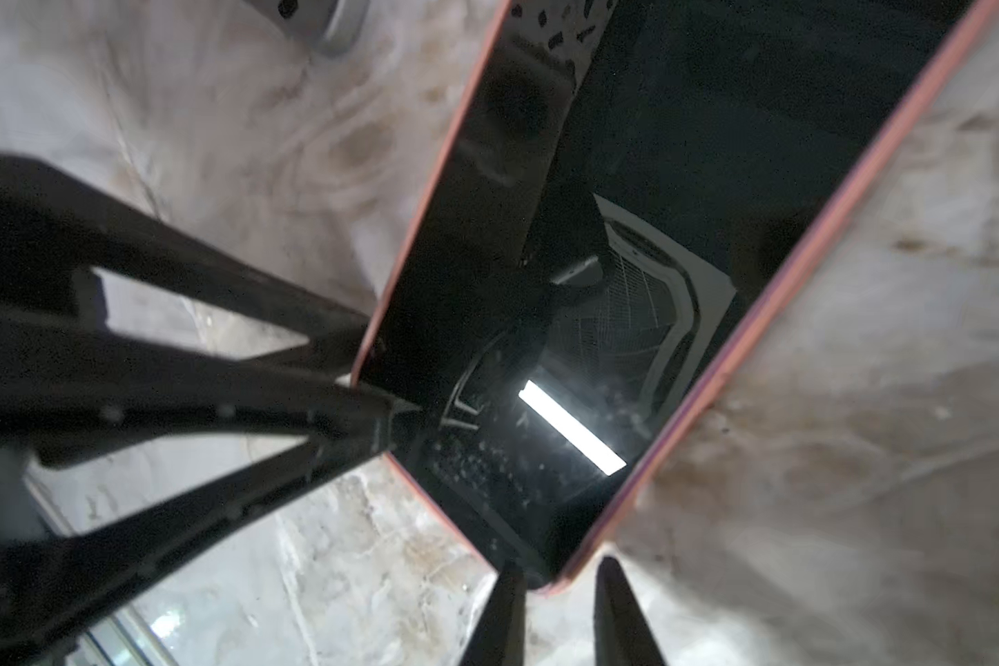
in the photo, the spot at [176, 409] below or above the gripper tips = above
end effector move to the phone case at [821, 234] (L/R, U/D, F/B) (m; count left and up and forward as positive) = -0.046, +0.064, +0.016
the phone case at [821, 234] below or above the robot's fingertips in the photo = above
